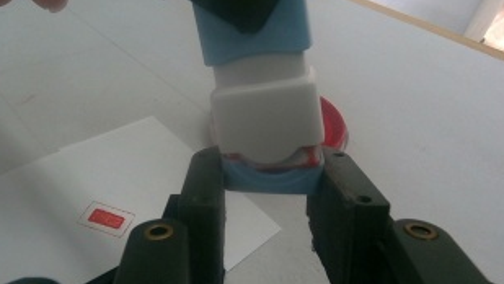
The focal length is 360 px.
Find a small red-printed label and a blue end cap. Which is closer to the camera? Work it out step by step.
Small red-printed label: at (100, 216), depth ≈ 15.8 cm
Blue end cap: at (296, 181), depth ≈ 8.7 cm
Depths: 8.7 < 15.8
Closer to the camera: blue end cap
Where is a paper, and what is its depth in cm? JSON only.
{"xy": [18, 227], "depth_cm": 14.8}
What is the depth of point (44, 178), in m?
0.170
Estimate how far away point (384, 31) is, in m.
0.366
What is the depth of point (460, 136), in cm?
23.9
